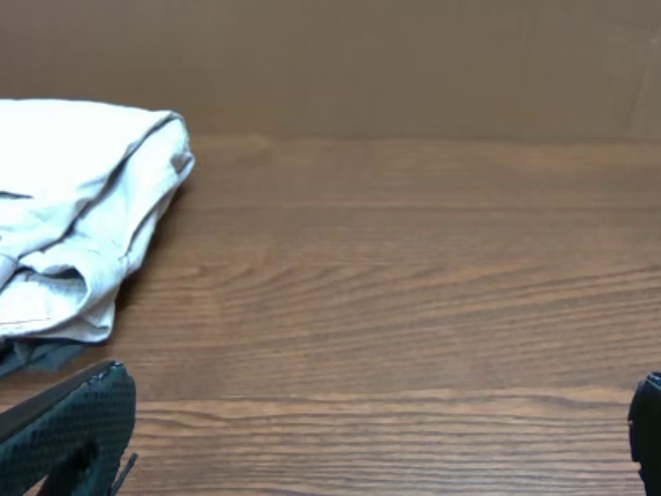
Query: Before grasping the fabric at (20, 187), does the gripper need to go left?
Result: Yes
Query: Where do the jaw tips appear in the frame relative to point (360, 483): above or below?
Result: Above
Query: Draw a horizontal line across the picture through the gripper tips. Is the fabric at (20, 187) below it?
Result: No
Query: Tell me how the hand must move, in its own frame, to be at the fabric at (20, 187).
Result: Left 9.7 inches, down 2.8 inches, forward 9.9 inches
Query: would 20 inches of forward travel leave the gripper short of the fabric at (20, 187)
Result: No
